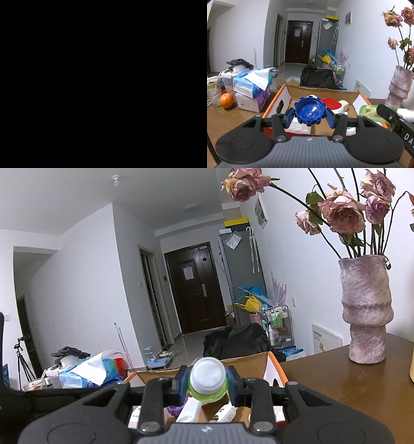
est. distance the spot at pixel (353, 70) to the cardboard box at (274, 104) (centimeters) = 153
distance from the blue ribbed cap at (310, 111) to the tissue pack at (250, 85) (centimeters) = 21
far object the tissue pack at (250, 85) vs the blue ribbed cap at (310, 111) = tissue pack
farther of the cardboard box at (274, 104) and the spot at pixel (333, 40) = spot at pixel (333, 40)
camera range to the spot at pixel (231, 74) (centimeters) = 28
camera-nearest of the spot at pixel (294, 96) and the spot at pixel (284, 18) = spot at pixel (294, 96)
